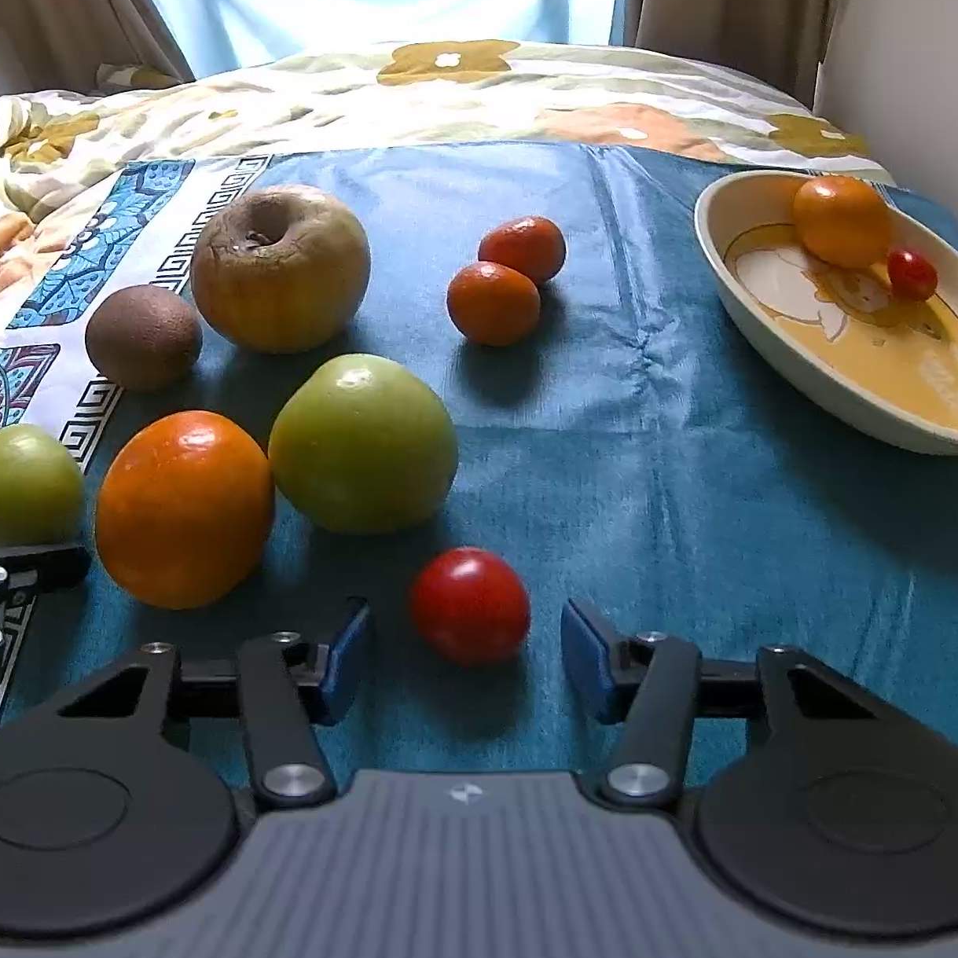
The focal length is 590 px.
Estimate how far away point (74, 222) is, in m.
0.745
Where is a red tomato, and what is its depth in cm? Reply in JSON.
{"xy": [471, 607], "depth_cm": 13.5}
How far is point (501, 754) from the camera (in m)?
0.147
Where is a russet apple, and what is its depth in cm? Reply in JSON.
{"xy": [279, 273], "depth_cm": 19.6}
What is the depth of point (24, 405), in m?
0.235
